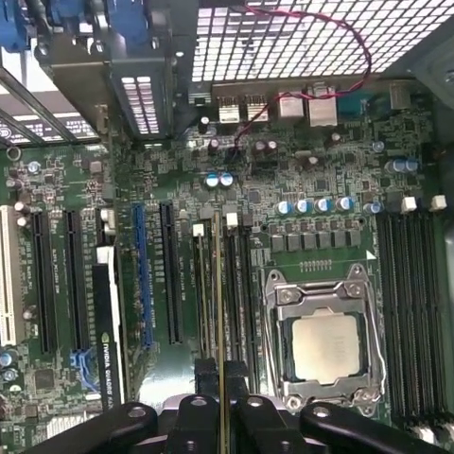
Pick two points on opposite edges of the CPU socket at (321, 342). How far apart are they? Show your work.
Actual size ≈ 7.4 cm
Edges: (269, 346), (379, 338)
Size in pixels = √((379 - 269)² + (346 - 338)²) = 110 px
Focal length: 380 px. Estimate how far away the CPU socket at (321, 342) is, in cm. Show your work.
Distance = focal length · actual size / size in pixels = 380 · 7.4 / 110 = 25.6 cm
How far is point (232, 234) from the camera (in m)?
0.24
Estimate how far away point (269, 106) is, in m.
0.23
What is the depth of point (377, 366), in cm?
24.7
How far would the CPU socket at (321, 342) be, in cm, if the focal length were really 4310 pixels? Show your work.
Distance = focal length · actual size / size in pixels = 4310 · 7.4 / 110 = 289.9 cm
